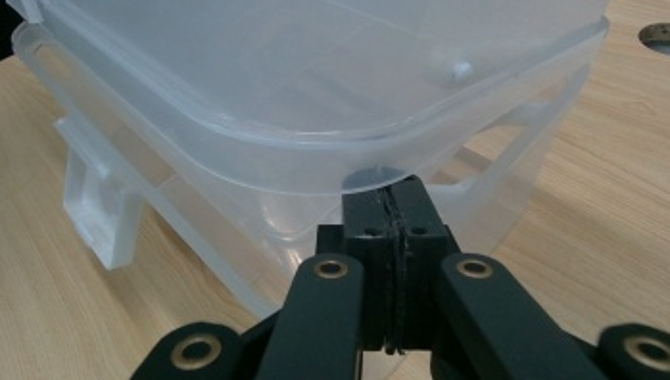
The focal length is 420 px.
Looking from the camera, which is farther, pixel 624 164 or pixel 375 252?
pixel 624 164

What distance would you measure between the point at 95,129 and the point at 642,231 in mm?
299

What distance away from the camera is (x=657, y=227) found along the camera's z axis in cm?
23.4

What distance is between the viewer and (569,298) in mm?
217

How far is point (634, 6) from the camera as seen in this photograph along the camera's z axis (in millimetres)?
371

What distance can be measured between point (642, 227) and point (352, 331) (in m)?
0.25

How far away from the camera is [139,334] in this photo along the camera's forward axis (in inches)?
9.46

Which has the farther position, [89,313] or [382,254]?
[89,313]

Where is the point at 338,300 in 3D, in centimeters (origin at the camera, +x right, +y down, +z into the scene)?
(0.1, 1.8, 6.7)

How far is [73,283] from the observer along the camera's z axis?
269 mm

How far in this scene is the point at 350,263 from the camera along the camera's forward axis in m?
0.08

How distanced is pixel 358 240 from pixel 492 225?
16.2 centimetres

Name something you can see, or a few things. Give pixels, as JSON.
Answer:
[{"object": "lid", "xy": [321, 50]}]

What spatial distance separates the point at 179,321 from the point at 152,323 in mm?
16

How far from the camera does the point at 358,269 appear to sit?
75 millimetres

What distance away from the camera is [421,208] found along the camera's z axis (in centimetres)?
9.2

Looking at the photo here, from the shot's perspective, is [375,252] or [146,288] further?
[146,288]

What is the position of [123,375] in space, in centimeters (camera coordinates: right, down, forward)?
(-11.3, 9.9, 22.7)
